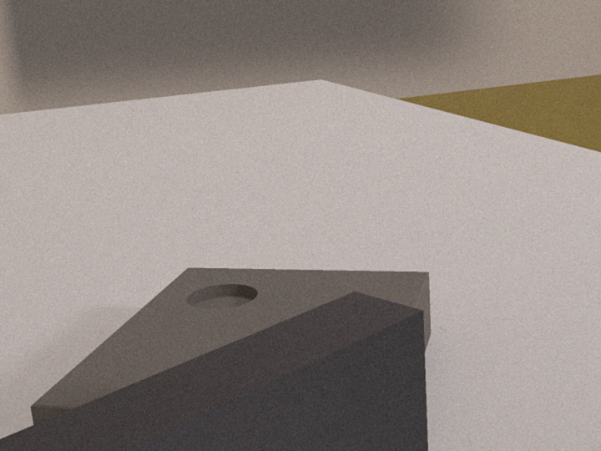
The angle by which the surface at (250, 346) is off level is 0 deg.
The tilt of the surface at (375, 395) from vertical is 0 deg.
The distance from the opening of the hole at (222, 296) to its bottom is 5 mm.
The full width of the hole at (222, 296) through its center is 28 mm.
